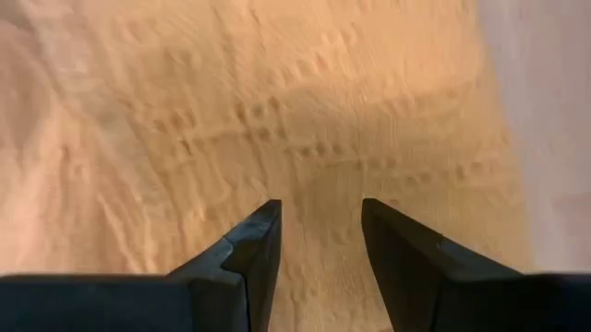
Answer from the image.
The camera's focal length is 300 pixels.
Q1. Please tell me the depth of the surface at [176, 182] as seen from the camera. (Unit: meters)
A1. About 0.127 m

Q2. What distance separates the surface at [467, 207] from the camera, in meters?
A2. About 0.131 m

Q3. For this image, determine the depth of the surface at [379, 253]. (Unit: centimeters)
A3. About 9.0 cm

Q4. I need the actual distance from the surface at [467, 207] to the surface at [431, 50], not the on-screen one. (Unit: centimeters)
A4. About 7.0 cm

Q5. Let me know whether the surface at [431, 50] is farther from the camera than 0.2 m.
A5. Nope

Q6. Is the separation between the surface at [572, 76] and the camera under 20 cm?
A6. Yep

